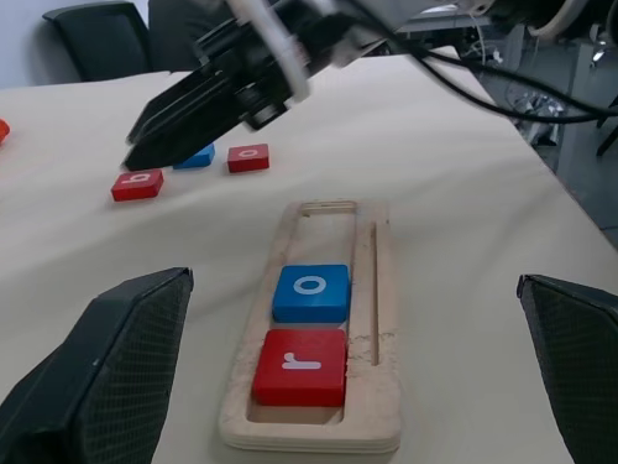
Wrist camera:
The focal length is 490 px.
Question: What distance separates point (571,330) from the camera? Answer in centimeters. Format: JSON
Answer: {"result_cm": 8.1}

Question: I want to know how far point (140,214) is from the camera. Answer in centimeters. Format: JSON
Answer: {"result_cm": 31.1}

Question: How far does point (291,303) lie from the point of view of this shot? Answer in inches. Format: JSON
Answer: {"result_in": 7.7}

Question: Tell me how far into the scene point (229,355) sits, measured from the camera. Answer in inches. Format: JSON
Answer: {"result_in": 7.6}

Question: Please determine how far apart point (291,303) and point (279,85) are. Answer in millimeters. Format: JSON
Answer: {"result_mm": 115}

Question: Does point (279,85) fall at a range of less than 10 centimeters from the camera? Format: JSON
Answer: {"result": false}

